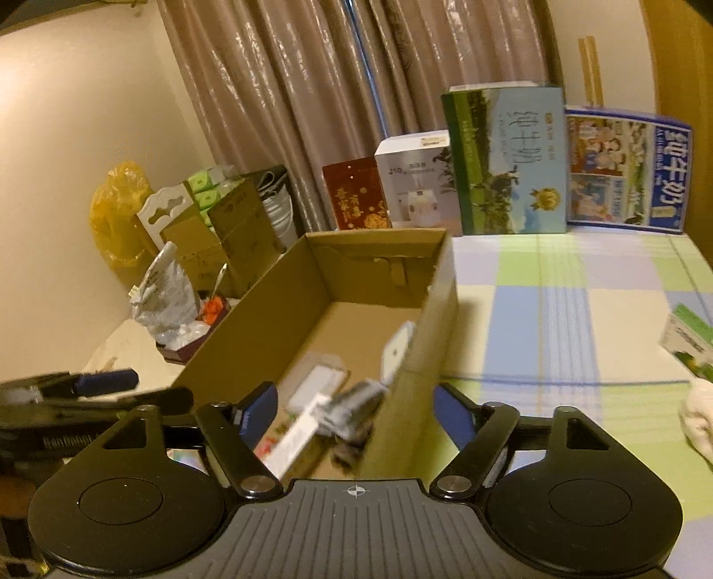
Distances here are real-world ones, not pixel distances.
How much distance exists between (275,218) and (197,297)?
0.581 metres

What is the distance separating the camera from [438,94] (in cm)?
118.8

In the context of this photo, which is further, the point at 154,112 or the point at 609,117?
the point at 154,112

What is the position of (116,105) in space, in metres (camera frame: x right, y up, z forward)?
(-1.231, 1.036, 1.131)

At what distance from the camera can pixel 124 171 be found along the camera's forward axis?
1.175 metres

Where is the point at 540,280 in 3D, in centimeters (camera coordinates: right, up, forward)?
(28.5, 4.2, 45.7)

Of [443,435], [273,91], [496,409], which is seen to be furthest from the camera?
[273,91]

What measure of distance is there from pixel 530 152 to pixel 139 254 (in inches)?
59.31

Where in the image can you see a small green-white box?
[686,339]

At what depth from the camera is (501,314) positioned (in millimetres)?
433

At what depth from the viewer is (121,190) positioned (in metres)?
1.142

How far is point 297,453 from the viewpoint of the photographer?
30.4cm

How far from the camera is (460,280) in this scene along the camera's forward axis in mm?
510

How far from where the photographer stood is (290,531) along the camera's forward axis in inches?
1.76

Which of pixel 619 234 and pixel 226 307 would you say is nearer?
pixel 619 234

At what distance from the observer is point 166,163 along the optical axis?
60.30 inches

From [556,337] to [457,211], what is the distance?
304 mm

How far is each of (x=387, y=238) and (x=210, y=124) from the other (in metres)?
1.742

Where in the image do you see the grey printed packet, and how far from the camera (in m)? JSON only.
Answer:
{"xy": [352, 408], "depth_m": 0.320}

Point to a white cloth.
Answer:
(700,419)
